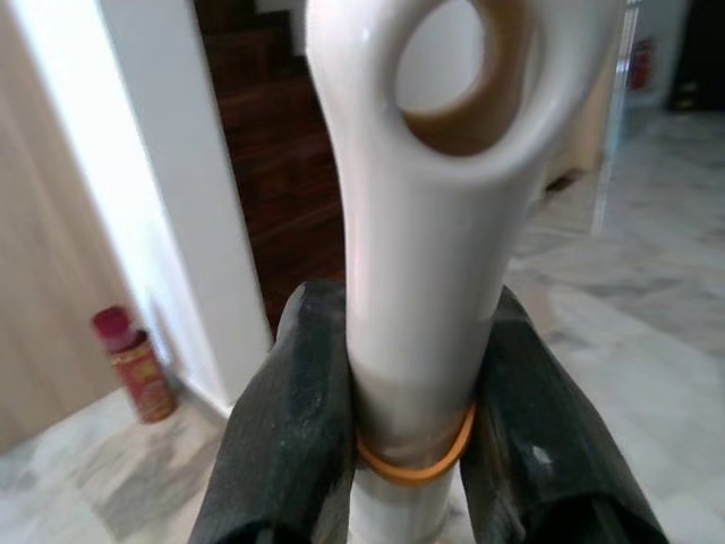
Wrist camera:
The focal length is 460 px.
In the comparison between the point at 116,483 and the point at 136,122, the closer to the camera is the point at 136,122.
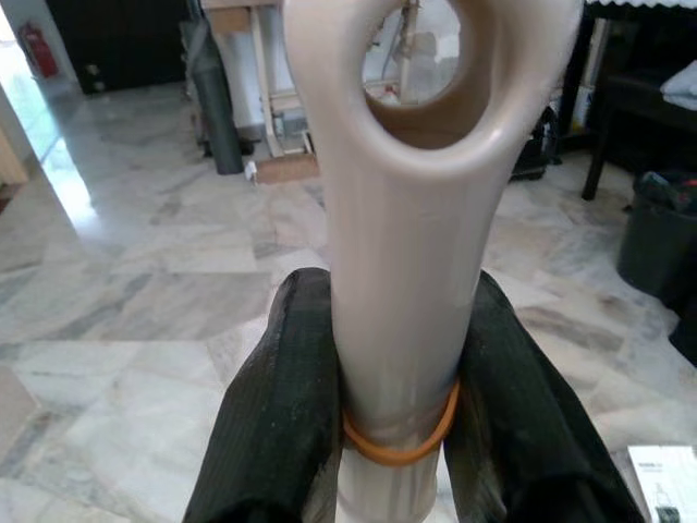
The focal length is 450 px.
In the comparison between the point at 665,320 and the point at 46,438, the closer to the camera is the point at 46,438.
